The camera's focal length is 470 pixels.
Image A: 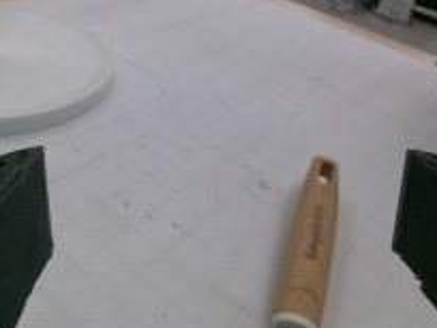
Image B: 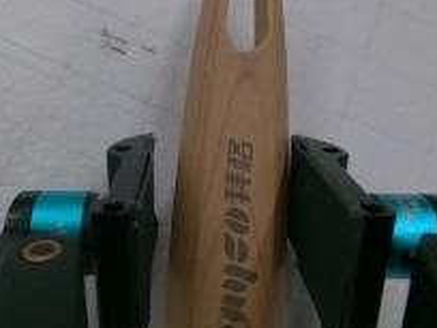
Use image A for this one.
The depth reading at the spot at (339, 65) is 20.0 in.
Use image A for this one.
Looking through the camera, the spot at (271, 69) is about 18.0 in away.
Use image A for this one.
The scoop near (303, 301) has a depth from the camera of 8.3 in.
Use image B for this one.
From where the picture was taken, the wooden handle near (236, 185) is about 3.3 in away.
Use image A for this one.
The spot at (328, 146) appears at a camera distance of 14.2 in.
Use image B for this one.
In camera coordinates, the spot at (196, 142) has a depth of 3.3 in.
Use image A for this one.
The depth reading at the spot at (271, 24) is 22.5 in.
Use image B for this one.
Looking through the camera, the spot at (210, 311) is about 3.4 in away.
